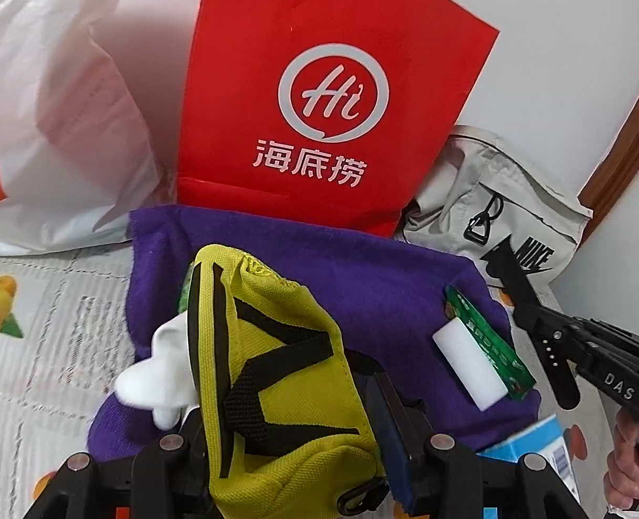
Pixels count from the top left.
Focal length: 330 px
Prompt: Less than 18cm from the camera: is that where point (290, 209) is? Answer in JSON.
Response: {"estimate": false}

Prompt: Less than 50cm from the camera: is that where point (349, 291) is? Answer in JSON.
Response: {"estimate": true}

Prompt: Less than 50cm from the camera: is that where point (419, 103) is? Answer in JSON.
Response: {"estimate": true}

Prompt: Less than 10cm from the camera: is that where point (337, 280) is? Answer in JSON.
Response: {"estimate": false}

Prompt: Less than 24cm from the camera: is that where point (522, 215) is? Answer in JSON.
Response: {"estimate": false}

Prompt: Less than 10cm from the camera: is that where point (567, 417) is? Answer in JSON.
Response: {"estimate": false}

